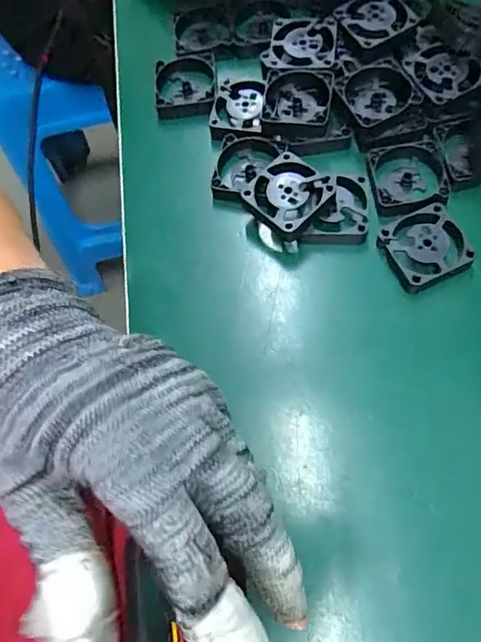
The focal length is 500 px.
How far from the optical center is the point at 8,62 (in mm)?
802

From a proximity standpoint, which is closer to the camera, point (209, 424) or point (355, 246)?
point (209, 424)

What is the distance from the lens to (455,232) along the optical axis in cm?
27.7

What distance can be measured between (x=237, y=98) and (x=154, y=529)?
10.89 inches

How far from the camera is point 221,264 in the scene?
0.296 m

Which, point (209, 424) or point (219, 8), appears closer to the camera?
point (209, 424)

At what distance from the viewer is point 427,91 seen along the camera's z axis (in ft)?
0.991

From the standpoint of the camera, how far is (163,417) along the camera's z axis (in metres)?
0.150

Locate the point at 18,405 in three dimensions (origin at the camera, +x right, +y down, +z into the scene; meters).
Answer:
(-0.069, 0.028, 0.155)

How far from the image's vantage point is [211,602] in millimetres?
142

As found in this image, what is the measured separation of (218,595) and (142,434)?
5.4cm

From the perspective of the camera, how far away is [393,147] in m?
0.302

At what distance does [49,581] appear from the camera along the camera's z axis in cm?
14.9

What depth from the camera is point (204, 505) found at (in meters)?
0.156

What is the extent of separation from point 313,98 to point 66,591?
292 mm

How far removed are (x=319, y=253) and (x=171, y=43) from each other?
0.187m

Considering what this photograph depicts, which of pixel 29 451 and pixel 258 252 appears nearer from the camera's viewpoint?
pixel 29 451

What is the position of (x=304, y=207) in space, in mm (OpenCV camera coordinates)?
(35, -60, 280)

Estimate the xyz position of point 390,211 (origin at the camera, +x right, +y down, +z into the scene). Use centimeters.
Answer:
(8.4, -5.9, 28.5)

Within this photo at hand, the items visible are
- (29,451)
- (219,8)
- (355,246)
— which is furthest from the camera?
(219,8)

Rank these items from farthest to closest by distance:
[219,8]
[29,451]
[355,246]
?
[219,8]
[355,246]
[29,451]

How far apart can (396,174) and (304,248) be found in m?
0.070

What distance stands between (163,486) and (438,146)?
10.06 inches
